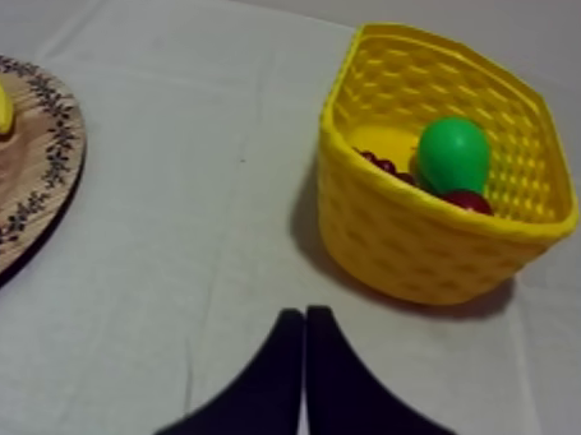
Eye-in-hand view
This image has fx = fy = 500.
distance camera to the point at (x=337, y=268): 0.342 metres
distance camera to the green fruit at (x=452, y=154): 0.377 metres
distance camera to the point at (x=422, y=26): 0.603 metres
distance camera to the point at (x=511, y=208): 0.369 metres
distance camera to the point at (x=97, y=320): 0.276 metres
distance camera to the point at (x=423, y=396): 0.286 metres
